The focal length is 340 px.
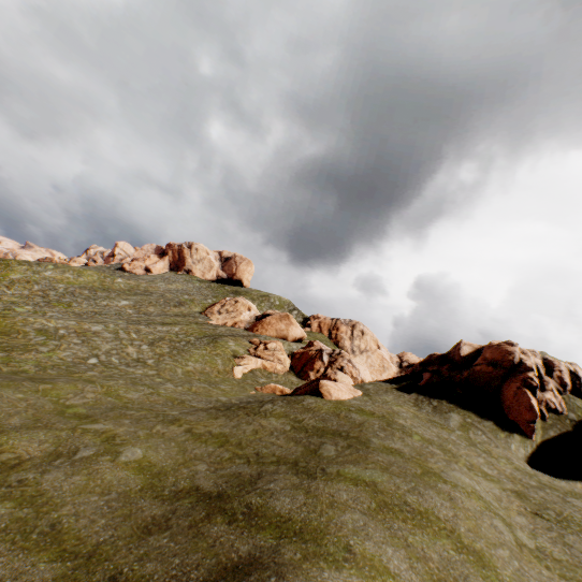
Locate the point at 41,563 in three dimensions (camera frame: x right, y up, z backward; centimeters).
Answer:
(-511, -562, -697)

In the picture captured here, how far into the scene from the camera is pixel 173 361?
112 ft

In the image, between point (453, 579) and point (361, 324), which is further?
point (361, 324)

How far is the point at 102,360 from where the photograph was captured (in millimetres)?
30948

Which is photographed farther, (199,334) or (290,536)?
(199,334)

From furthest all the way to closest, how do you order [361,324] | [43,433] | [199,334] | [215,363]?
[361,324] → [199,334] → [215,363] → [43,433]

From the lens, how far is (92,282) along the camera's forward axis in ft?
222

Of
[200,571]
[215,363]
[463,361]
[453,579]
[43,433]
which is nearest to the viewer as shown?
[200,571]

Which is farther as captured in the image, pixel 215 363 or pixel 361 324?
pixel 361 324

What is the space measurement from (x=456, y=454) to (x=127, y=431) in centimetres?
1433

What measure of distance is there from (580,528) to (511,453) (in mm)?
5885

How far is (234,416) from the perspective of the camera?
1701 centimetres

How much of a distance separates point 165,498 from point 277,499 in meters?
3.34

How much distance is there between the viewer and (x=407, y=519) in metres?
8.71

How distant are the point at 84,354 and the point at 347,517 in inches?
1179

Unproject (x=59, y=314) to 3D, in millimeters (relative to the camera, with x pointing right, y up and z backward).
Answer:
(-30234, -3311, -46277)

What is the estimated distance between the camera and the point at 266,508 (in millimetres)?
8828

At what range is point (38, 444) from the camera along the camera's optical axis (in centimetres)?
1271

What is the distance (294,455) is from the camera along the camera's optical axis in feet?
42.0

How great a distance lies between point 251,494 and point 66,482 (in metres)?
5.73

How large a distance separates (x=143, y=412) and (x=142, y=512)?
9.31 metres

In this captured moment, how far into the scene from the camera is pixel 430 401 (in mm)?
20762

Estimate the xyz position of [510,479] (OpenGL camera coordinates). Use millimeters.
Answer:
(9207, -7950, -13592)
